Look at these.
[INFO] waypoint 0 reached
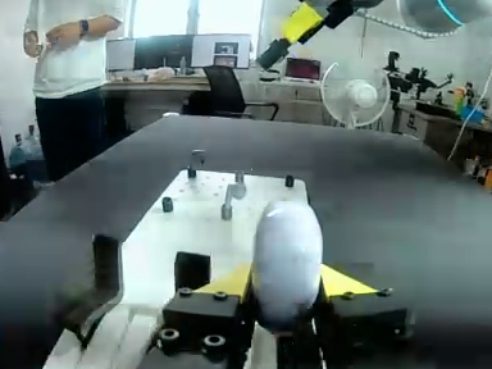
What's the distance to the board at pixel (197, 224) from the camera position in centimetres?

around 24.1cm

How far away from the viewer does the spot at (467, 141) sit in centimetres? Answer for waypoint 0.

around 126.2cm

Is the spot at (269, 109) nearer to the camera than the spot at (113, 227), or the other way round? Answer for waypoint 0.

the spot at (113, 227)

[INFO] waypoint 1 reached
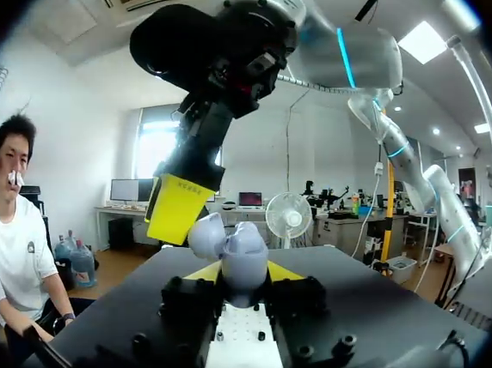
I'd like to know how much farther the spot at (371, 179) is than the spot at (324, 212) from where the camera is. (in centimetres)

around 99.4cm

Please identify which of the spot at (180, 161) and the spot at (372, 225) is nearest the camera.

the spot at (180, 161)

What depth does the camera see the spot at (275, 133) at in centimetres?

around 280.7cm

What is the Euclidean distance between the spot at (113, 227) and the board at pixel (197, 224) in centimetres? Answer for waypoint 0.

around 8.5cm

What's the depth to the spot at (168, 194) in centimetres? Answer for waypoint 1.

around 8.8cm

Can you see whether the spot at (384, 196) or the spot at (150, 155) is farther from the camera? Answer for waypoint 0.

the spot at (150, 155)

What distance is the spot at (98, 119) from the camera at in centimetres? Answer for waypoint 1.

around 193.1cm

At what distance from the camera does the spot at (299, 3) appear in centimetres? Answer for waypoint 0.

around 219.1cm

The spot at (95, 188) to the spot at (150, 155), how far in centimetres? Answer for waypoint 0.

around 12.6cm

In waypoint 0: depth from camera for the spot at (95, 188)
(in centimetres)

around 30.2cm

